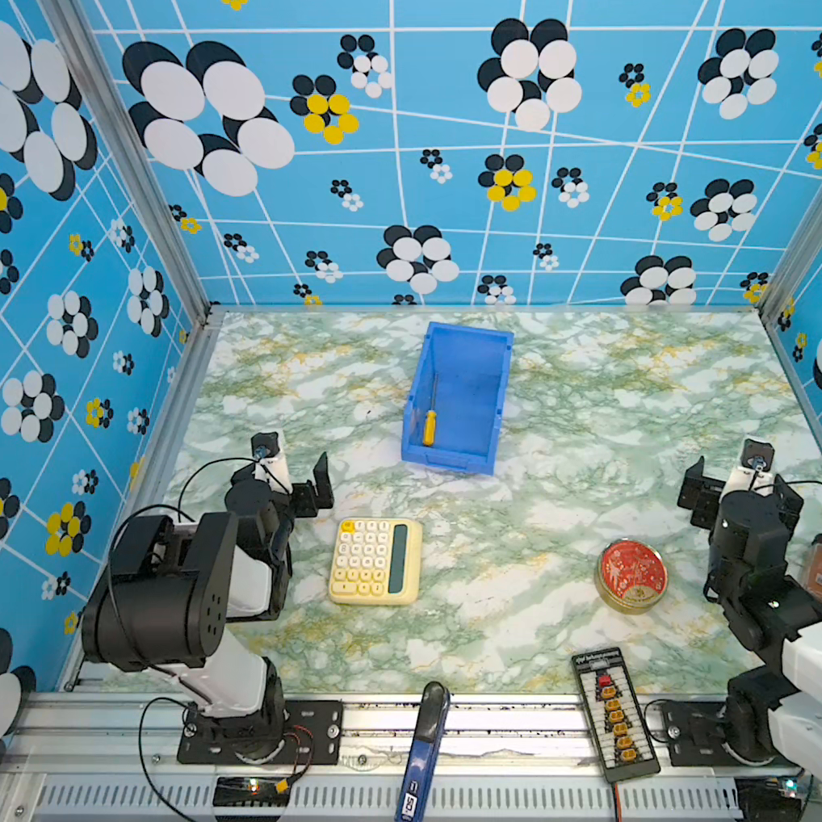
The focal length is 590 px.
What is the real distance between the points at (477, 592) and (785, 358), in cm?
80.2
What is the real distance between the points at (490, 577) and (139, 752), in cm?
49.0
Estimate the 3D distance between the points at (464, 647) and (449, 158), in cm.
76.4
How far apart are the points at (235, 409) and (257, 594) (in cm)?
47.5
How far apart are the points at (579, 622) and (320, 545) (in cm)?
39.6
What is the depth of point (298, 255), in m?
1.172
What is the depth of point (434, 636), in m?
0.829
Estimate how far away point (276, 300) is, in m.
1.256
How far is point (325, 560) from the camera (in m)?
0.895
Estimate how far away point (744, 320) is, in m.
1.207
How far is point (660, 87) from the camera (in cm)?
92.4
